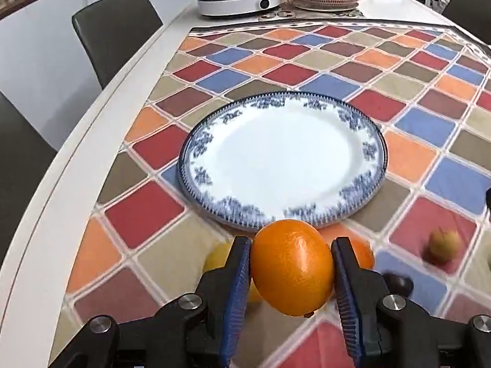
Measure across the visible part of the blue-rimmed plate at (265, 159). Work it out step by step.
True size ≈ 21.5 cm
Edge pixels: (178, 167), (386, 153)
Size in the image = √((386 − 178)² + (167 − 153)²) = 208 px
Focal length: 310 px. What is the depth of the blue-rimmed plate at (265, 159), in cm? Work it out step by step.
Depth = focal length × true size ÷ size in the image = 310 × 21.5 ÷ 208 = 32.0 cm
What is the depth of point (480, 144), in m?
0.333
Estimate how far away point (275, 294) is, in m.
0.099
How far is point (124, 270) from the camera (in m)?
0.225
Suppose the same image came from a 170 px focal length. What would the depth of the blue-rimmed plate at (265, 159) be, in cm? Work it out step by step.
Depth = focal length × true size ÷ size in the image = 170 × 21.5 ÷ 208 = 17.6 cm
